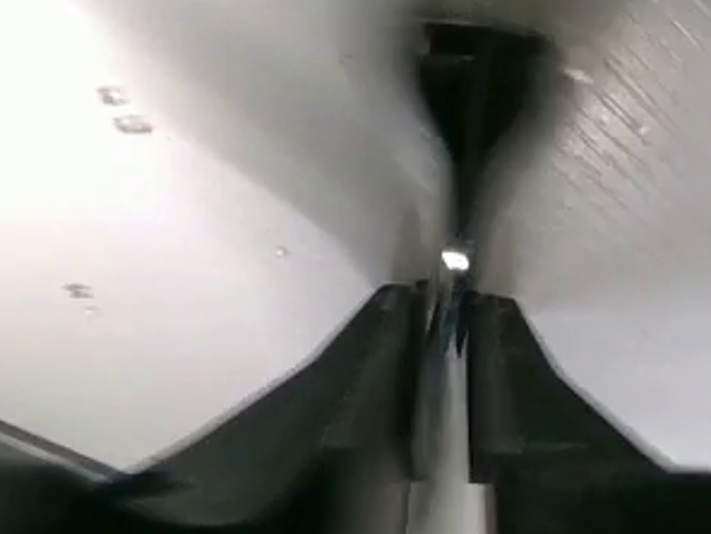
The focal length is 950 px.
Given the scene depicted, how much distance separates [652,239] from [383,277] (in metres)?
0.042

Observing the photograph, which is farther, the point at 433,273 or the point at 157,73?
the point at 433,273

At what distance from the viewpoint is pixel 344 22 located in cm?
11.6

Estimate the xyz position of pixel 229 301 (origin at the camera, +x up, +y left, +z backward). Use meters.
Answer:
(-0.005, 0.020, -0.159)

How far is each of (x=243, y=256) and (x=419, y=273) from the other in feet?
0.089

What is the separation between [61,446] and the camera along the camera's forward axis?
0.648 feet

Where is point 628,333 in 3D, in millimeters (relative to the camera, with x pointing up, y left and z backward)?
(-11, -46, -156)

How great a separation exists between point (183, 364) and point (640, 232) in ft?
0.274

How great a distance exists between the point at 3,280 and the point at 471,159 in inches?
3.14

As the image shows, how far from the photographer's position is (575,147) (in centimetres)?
12.7

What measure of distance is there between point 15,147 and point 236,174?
0.100 ft

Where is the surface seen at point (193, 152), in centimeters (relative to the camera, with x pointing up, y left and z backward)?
(1.6, 2.2, -13.4)

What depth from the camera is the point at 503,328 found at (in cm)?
12.2

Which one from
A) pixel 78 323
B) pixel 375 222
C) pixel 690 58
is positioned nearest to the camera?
pixel 690 58

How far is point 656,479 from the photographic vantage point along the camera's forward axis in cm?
3.4

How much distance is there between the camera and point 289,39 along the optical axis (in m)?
0.119

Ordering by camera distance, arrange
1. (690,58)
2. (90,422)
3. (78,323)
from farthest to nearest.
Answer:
(90,422), (78,323), (690,58)

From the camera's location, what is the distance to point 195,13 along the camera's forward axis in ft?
0.385

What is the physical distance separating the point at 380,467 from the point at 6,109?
7.2cm

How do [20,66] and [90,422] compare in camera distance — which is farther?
[90,422]

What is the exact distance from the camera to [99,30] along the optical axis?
12.1 centimetres

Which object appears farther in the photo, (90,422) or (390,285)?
(90,422)

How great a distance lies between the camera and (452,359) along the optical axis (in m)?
0.164
